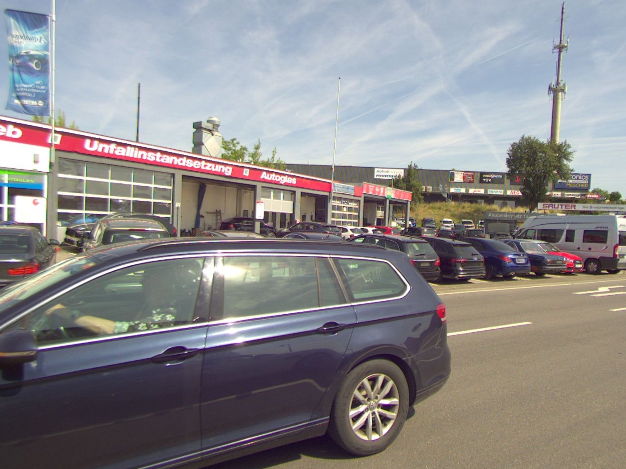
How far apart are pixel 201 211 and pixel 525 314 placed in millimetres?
25150

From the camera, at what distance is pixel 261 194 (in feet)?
100

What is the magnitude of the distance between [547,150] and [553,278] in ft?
188

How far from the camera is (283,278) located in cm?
306

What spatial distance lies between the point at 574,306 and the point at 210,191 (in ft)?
83.6

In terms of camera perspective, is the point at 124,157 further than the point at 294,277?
Yes

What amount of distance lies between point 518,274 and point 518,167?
55588mm

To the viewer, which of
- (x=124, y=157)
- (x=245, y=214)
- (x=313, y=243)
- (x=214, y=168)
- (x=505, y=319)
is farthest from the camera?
(x=245, y=214)

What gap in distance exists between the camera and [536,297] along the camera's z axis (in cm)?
1008

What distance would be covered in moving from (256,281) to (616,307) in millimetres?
8834

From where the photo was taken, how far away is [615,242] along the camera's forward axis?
1828cm

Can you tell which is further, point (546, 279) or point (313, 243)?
point (546, 279)

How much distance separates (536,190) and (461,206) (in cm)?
1286

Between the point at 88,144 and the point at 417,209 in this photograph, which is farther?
the point at 417,209

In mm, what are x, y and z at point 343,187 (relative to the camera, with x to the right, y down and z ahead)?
(2460, -3622, 33186)

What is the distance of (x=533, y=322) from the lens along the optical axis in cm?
727

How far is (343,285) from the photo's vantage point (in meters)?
4.34

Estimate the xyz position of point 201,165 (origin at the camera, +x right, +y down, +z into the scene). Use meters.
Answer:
(-5.97, -3.53, 22.40)

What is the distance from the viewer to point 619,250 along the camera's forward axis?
18583mm

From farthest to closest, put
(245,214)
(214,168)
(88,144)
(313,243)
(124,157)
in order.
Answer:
(245,214), (214,168), (124,157), (88,144), (313,243)

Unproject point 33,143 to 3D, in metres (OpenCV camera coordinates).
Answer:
(-10.70, -3.35, 16.24)

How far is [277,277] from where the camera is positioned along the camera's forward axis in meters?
3.09

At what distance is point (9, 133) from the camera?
15.6 metres
